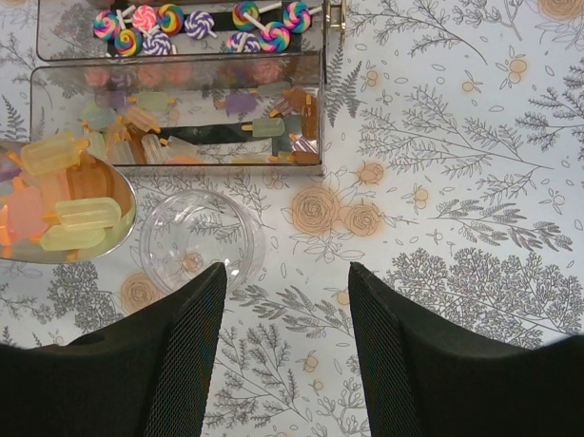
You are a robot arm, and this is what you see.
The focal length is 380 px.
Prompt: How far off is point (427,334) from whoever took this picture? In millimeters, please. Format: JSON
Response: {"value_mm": 77}

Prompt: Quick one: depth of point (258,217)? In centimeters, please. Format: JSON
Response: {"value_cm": 32}

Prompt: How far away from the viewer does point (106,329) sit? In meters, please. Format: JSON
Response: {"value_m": 0.08}

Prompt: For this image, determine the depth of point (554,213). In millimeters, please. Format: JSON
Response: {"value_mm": 295}

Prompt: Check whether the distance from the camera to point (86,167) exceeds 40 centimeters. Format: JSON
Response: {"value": false}

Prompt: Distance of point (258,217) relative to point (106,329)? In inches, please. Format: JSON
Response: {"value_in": 10}

